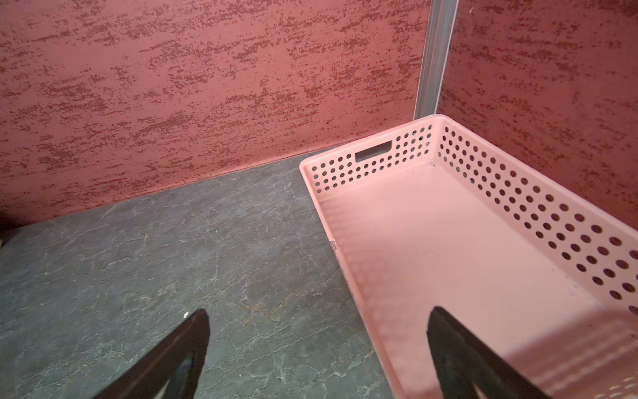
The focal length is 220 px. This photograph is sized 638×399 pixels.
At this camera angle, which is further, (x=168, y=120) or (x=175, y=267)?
(x=168, y=120)

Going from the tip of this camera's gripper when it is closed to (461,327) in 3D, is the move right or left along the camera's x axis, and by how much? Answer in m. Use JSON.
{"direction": "right", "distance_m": 0.052}

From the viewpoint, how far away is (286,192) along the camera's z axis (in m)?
0.433

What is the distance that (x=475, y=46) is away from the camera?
36.7 centimetres

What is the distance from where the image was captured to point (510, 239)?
294 mm

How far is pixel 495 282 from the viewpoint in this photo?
26.4 centimetres

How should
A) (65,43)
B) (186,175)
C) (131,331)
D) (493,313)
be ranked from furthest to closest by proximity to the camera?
(186,175), (65,43), (131,331), (493,313)

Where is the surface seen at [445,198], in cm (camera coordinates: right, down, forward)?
(20.9, 0.3, 35.6)

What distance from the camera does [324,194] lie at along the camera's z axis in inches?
15.08

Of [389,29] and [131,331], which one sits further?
[389,29]

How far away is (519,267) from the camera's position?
10.62 inches

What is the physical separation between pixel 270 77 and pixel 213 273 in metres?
0.336

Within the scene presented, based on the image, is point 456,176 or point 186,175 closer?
point 456,176

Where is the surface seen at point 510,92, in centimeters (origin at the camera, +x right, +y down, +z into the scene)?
(28.8, -14.1, 32.8)

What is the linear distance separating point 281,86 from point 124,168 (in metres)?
0.379

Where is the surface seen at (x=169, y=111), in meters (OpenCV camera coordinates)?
(-0.276, -0.149, 0.426)

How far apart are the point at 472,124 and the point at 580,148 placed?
16.6 centimetres

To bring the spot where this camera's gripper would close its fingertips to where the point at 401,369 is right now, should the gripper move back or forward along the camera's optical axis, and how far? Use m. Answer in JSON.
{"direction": "forward", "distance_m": 0.129}

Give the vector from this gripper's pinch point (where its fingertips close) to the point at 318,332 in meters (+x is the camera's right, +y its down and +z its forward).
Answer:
(0.004, 0.097, 0.165)

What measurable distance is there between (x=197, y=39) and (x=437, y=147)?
43.9 centimetres

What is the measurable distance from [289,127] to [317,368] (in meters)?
0.406

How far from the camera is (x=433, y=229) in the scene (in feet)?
1.058

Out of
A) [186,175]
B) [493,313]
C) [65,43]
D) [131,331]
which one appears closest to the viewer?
[493,313]

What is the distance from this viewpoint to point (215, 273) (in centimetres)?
33.7

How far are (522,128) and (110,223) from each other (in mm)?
740

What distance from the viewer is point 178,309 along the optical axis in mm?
308

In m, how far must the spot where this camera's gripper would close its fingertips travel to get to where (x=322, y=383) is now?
0.185
